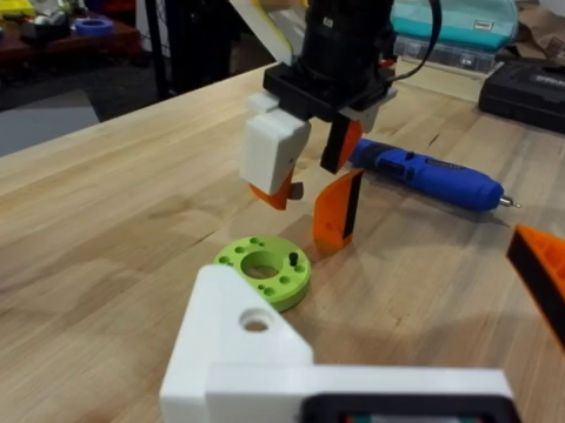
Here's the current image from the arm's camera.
How much depth separates the spot at (459, 200) from the spot at (128, 128)? roughly 0.148 m
Which of these two is further from the camera: the spot at (250, 136), the spot at (462, 103)? the spot at (462, 103)
the camera and the spot at (66, 253) less than 0.28 m apart? Reply YES or NO. NO
Work out how far the spot at (226, 254) is from the camera's viewpoint. roughly 0.401 m
